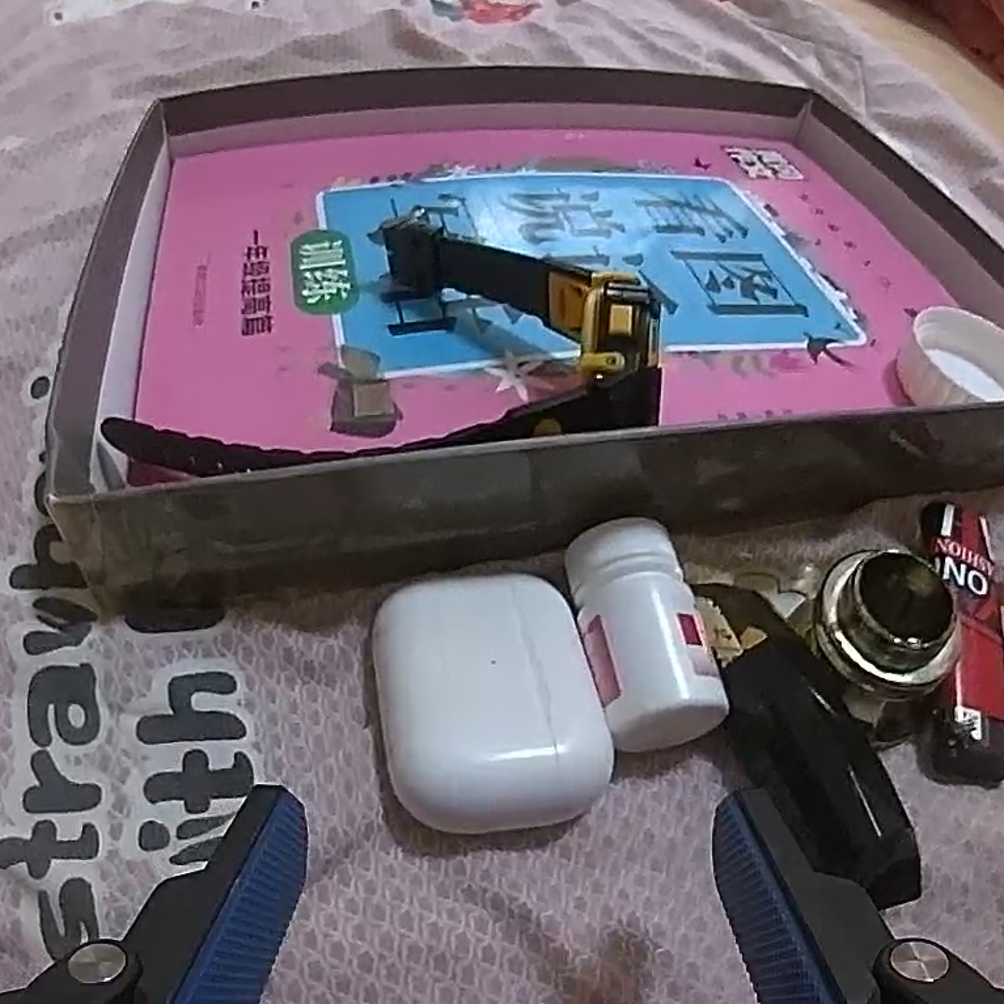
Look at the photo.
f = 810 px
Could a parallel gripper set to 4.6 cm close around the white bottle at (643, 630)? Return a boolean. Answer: true
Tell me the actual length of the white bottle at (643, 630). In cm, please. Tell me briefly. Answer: The maximum extent of the white bottle at (643, 630) is roughly 5.1 cm.
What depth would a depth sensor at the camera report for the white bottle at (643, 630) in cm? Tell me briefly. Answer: The distance from the camera to the white bottle at (643, 630) is 16.5 cm.
